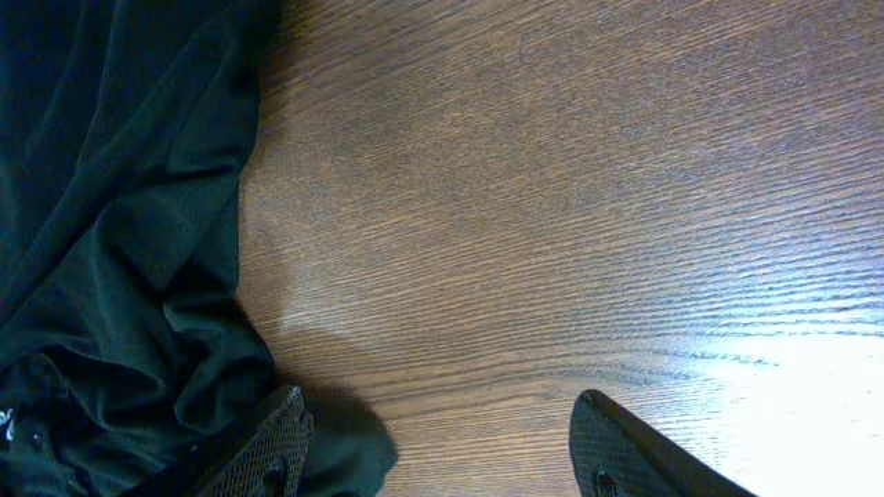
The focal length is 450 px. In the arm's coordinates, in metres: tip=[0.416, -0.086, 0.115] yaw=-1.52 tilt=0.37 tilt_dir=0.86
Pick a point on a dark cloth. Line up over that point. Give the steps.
Dark cloth: at (136, 361)
Going straight down, the gripper lands at: (510, 277)
Offset right in the picture ≈ -0.201 m
Offset up in the picture ≈ -0.055 m
Picture right, in the arm's axes = (cos(yaw), sin(yaw)) = (cos(-1.52), sin(-1.52)) = (0.051, -0.999)
Picture up, in the arm's axes = (-sin(yaw), cos(yaw)) = (0.999, 0.051)
Move = offset right * picture right + offset up * picture up = -0.201 * (0.051, -0.999) + (-0.055) * (0.999, 0.051) = (-0.065, 0.198) m
Goal = tip + move = (0.416, -0.086) + (-0.065, 0.198) = (0.351, 0.112) m
Length of the move = sqrt((-0.065)^2 + 0.198^2) = 0.208 m
Lined up already (within 0.02 m)? 0.208 >= 0.02, so no
